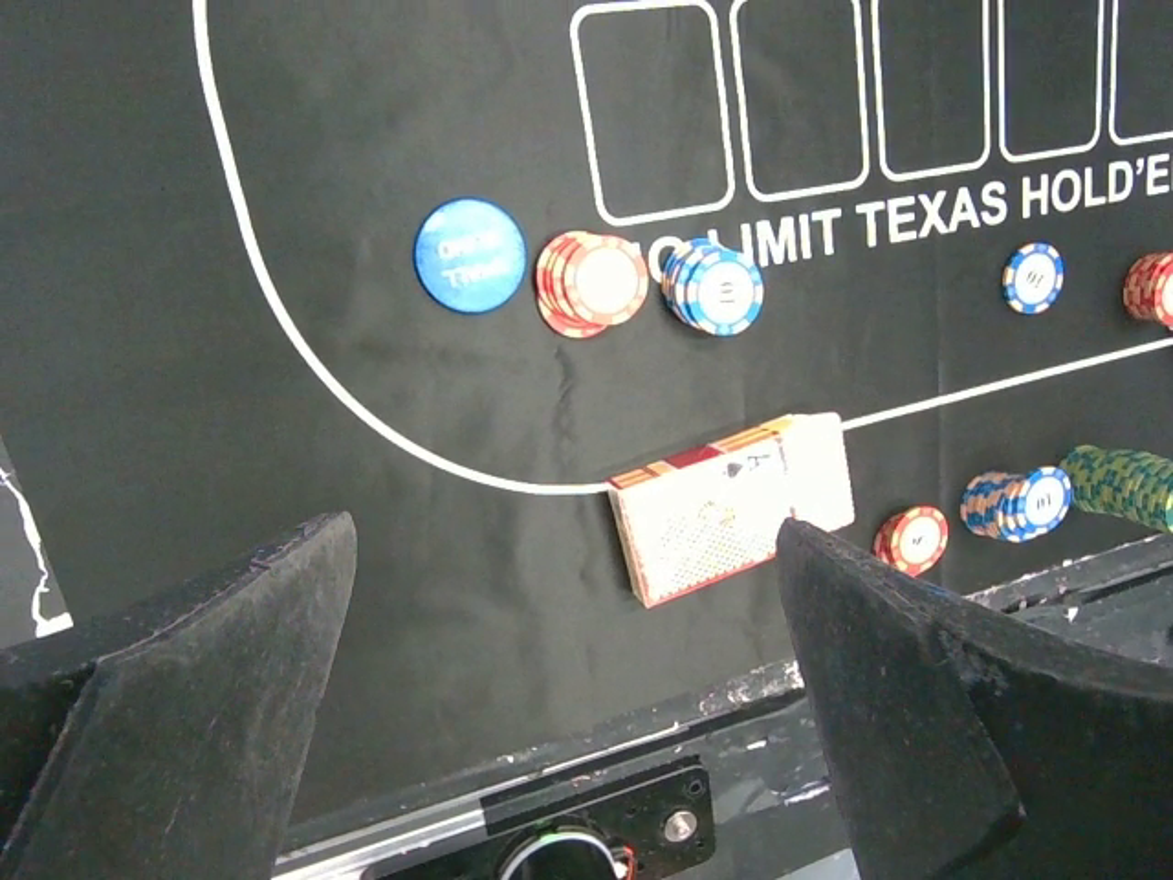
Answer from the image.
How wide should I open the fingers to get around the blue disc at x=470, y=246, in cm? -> ~4.9 cm
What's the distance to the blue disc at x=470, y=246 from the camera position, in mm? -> ~314 mm
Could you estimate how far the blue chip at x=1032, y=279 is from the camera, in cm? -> ~41.1 cm
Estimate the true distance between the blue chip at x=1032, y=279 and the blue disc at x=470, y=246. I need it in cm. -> ~32.6 cm
